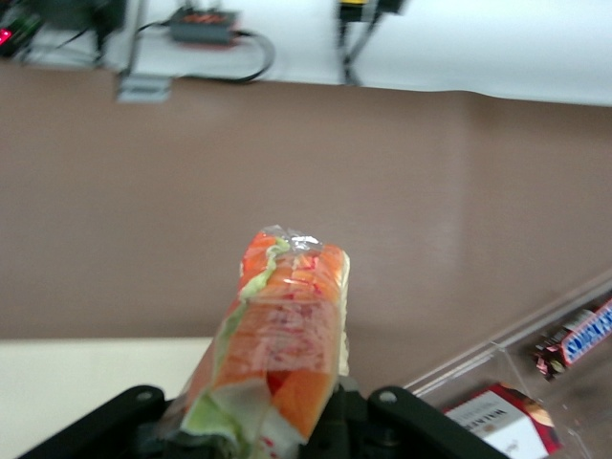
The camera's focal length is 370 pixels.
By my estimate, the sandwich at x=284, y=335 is four inches from the camera.
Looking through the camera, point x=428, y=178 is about twenty inches away.
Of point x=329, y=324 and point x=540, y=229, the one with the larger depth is point x=540, y=229.
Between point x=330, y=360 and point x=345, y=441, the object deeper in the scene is point x=330, y=360.
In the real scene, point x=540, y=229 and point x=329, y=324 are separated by nineteen inches, point to point.
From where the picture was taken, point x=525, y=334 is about nineteen inches away.
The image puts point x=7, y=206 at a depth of twenty-one inches.
